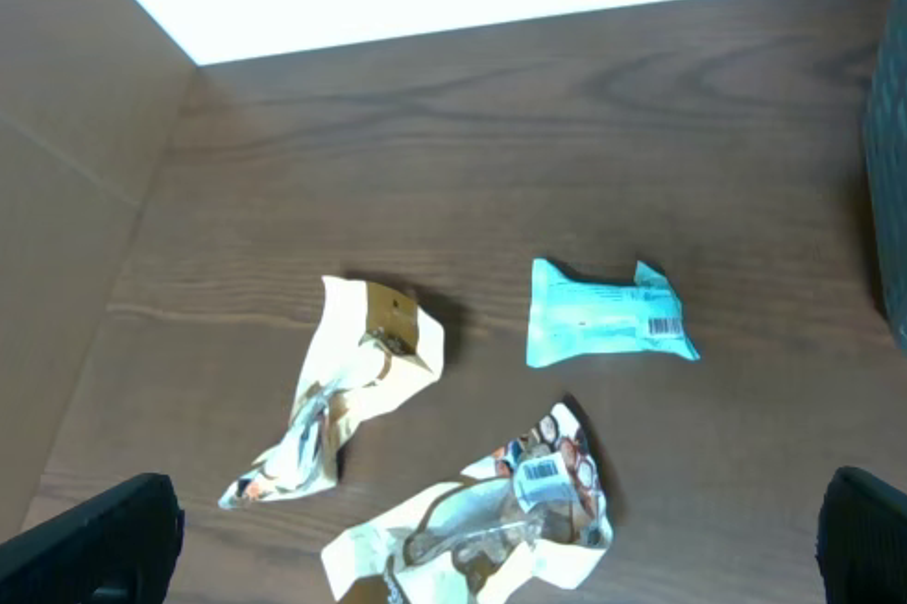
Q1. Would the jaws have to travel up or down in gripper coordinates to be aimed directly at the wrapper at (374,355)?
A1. Shift down.

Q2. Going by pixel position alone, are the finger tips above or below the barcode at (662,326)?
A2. The finger tips appear below the barcode at (662,326) in the frame.

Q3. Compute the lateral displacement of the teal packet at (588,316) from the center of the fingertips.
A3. Approximately 92 mm right.

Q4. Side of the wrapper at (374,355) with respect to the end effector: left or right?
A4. For the wrapper at (374,355), it's left.

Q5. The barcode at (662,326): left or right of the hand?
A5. Should be right.

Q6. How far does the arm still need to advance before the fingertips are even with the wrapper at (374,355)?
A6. Roughly 336 mm ahead of the tips.

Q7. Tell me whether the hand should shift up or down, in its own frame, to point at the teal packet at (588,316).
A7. You'd move down.

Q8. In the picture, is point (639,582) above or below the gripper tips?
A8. In the picture, point (639,582) is below the gripper tips.

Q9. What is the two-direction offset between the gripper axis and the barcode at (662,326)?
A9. You'd move 142 mm right and 133 mm down.

